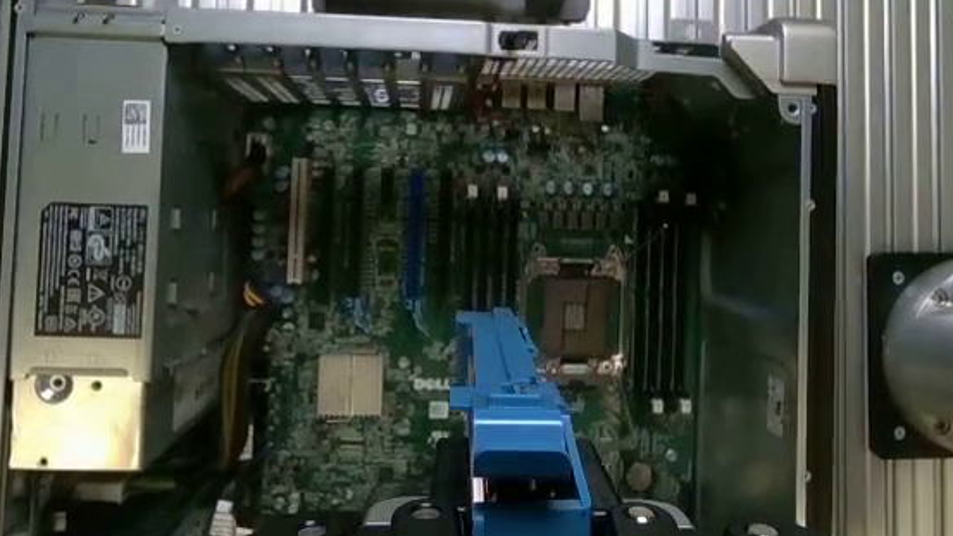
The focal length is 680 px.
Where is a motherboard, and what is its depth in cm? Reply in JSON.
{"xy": [400, 219], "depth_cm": 48.0}
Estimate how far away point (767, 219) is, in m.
0.394
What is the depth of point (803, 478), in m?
0.342
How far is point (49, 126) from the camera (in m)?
0.324
